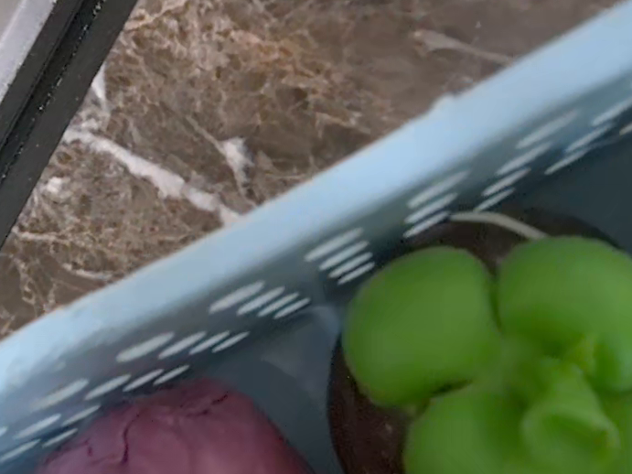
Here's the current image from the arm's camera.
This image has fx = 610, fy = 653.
Quick one: depth of the spot at pixel <242, 202>? Roughly is fine. 16 centimeters
How far from the camera would you say the spot at pixel <465, 7> is? Roughly is fine. 16 centimeters
Which is further into the scene, the spot at pixel <170, 192> or the spot at pixel <480, 402>? the spot at pixel <170, 192>
Find how much deeper the spot at pixel <66, 291> is than the spot at pixel <353, 171> in this image. Roughly is fine. 8 centimeters
